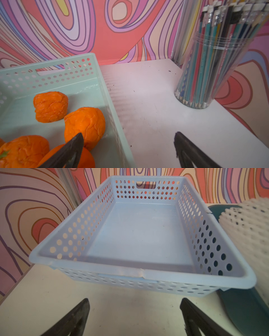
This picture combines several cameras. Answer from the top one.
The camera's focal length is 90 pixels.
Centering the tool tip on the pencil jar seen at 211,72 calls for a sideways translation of 148 mm to the right.
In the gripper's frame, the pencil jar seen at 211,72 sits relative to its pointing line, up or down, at 28 mm up.
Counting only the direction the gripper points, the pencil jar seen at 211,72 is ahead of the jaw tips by 101 mm.
